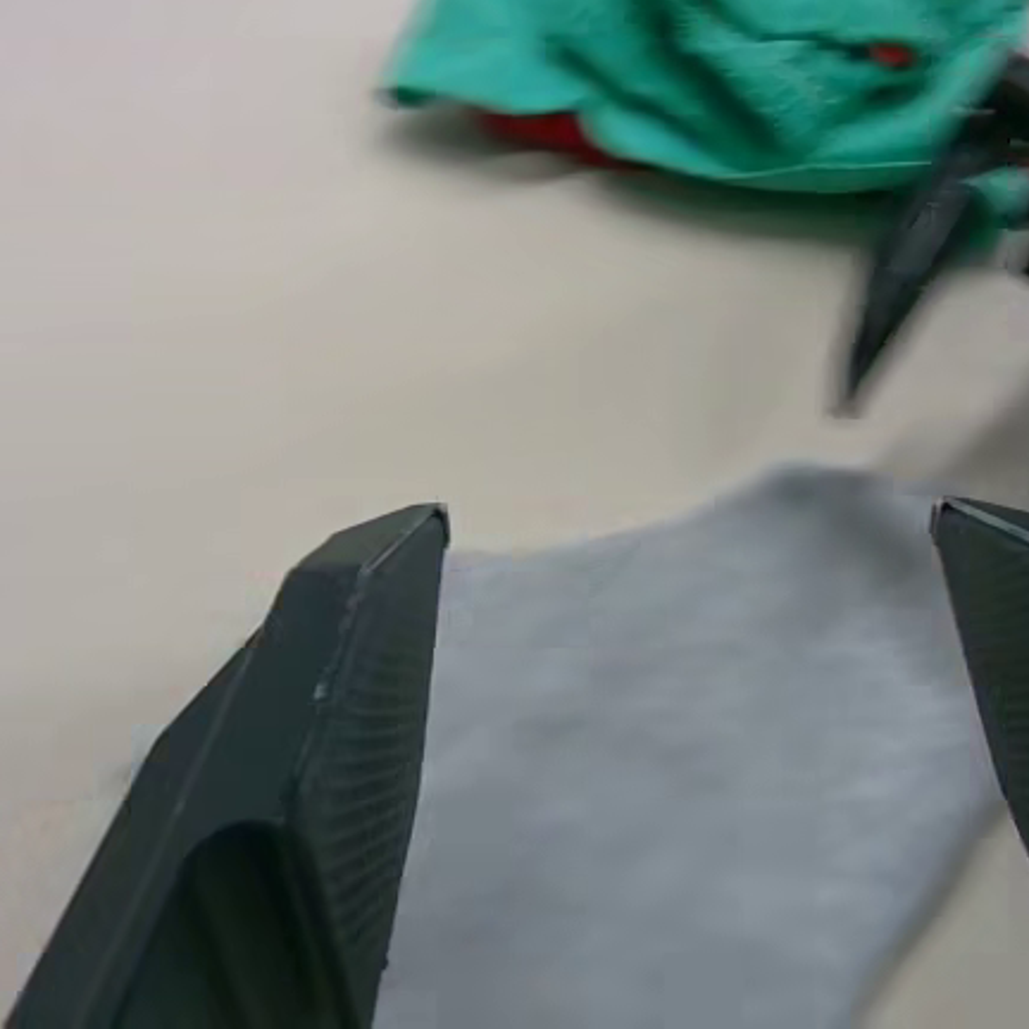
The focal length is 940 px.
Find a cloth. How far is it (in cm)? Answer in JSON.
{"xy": [722, 29], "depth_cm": 33.8}
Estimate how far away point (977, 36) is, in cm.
34.4
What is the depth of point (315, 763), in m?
0.061
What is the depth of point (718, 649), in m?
0.203
